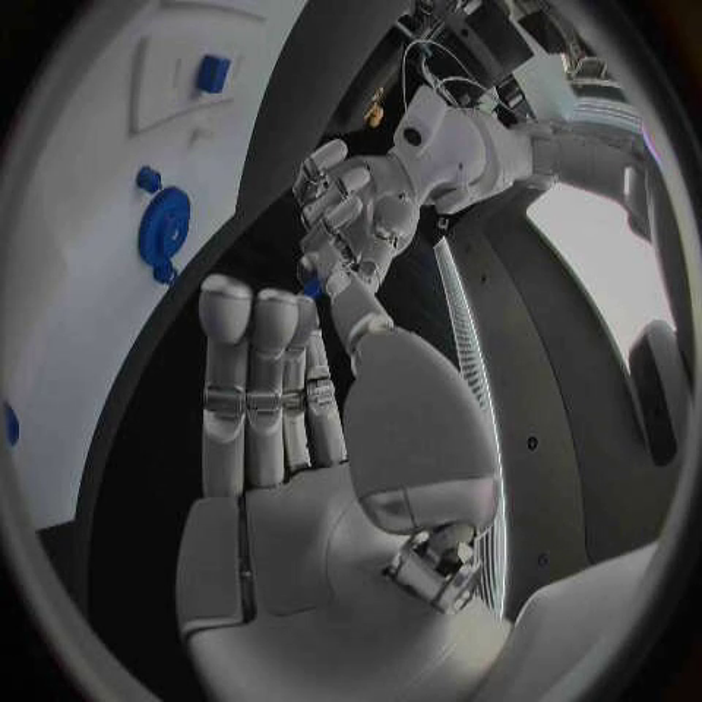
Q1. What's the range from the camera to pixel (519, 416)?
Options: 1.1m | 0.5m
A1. 1.1m

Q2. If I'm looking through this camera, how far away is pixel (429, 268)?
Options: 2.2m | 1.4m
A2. 2.2m

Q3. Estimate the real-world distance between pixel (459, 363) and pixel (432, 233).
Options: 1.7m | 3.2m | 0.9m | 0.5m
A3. 1.7m

